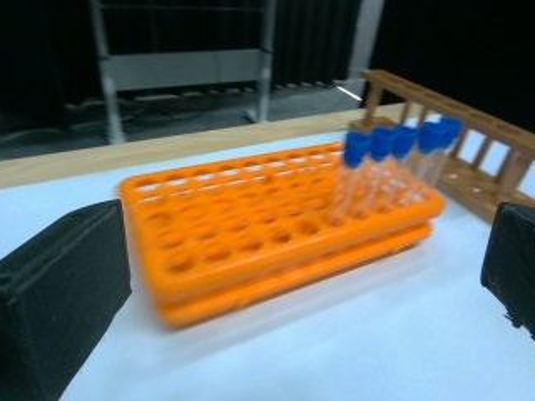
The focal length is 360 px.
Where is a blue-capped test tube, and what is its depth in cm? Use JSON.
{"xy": [358, 141], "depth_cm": 23.4}
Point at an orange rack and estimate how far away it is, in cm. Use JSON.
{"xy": [238, 241], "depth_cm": 24.0}
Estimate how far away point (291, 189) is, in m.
0.297
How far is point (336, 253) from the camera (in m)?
0.270
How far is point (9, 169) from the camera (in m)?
0.400
